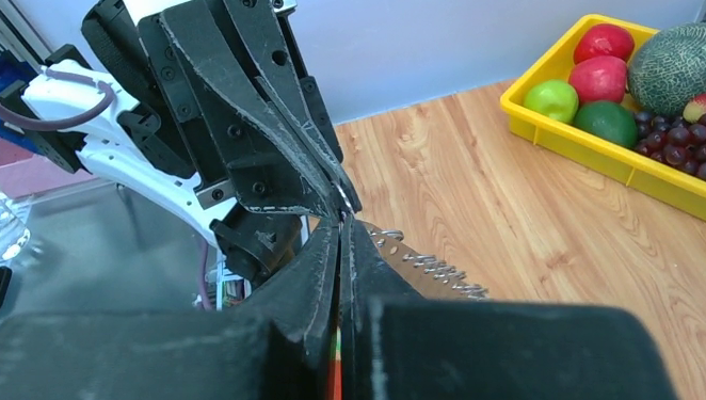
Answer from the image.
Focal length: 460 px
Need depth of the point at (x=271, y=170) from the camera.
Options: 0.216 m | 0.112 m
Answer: 0.216 m
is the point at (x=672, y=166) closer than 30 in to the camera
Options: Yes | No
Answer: Yes
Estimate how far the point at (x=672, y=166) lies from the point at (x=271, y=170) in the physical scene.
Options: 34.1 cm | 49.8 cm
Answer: 49.8 cm
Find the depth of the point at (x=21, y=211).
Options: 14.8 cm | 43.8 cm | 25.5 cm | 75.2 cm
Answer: 75.2 cm
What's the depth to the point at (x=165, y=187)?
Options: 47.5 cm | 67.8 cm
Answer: 47.5 cm
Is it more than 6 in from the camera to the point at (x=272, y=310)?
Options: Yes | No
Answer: No
